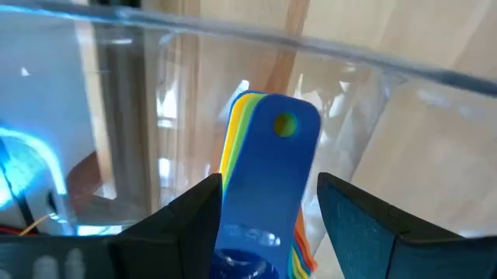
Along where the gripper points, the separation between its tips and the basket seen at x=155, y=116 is 0.078 m.
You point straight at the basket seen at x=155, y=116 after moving 0.078 m to the left and 0.011 m up.
